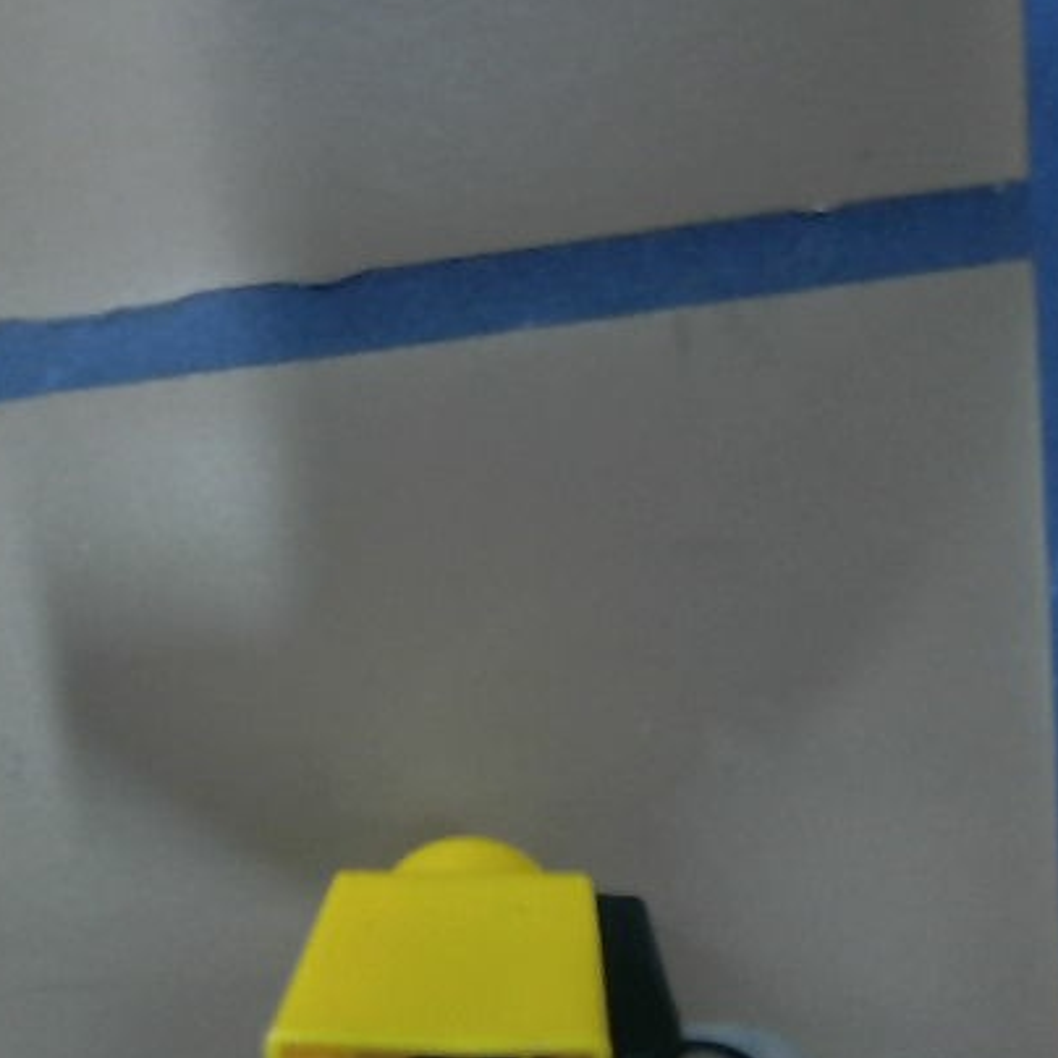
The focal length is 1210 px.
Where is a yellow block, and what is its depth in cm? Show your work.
Position in the image: (456, 954)
Endpoints: (303, 958), (605, 1011)
Size in pixels = sqrt((605 - 303)^2 + (1011 - 958)^2) = 307 px
Actual size: about 3.2 cm
Depth = focal length * actual size / size in pixels = 1210 * 3.2 / 307 = 12.6 cm
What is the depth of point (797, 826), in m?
0.171
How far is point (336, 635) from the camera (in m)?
0.163
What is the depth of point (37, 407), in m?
0.155
